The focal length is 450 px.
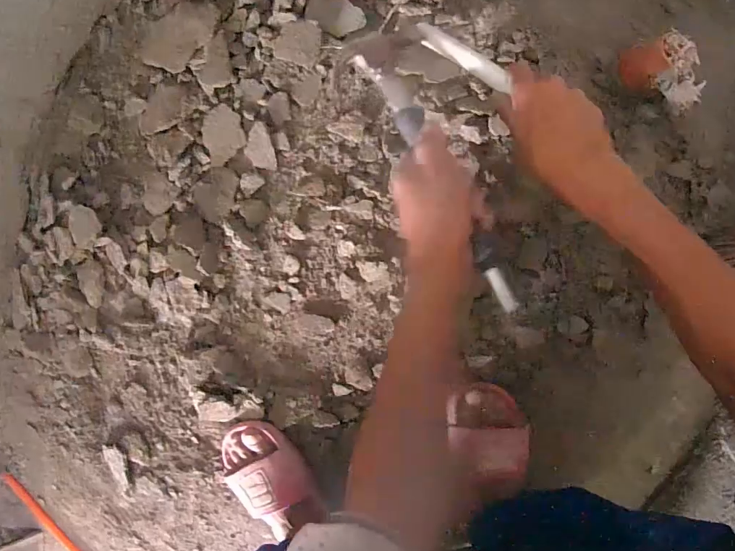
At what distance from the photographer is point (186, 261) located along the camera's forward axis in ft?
1.501

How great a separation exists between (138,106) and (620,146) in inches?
22.49

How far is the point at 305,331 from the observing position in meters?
0.500

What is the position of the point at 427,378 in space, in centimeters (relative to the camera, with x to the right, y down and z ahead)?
(4.3, 7.6, 32.3)

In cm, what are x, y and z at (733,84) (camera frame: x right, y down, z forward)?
(49.0, -25.7, 41.1)

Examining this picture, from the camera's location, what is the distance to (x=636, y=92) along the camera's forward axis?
0.424m

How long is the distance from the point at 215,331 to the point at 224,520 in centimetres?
31.3

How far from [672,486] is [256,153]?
0.508 m

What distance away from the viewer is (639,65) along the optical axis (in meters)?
0.407

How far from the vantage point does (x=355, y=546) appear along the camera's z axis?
0.266 metres

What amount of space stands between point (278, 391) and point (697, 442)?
0.439 metres

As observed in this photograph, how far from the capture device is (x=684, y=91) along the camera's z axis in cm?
34.8

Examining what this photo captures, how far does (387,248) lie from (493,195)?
5.10 inches

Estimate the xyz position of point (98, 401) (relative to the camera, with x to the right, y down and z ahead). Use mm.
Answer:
(-390, 184, 538)

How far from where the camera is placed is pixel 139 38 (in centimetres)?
42.3

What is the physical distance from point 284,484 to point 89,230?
375mm

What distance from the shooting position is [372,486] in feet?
1.019

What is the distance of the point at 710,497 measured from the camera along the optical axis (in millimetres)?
266
